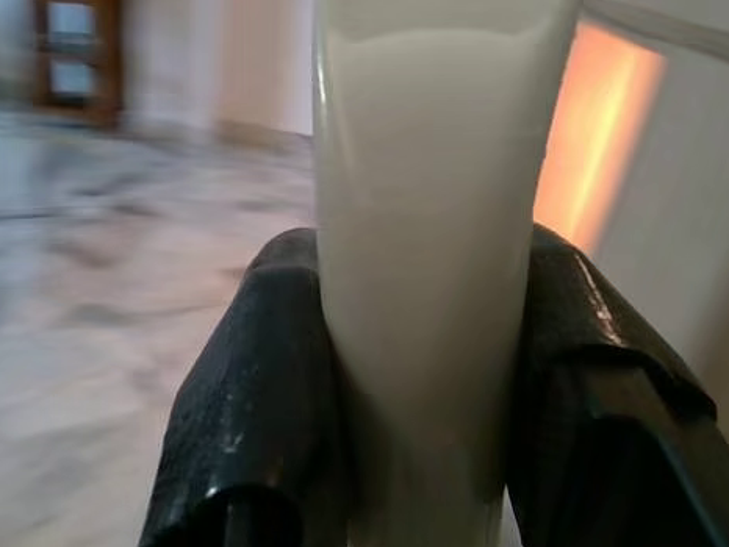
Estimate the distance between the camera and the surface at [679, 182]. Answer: It's about 78.1 cm away.
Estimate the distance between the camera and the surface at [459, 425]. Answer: It's about 6.5 cm away.
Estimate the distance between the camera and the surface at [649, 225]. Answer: It's about 82.0 cm away.
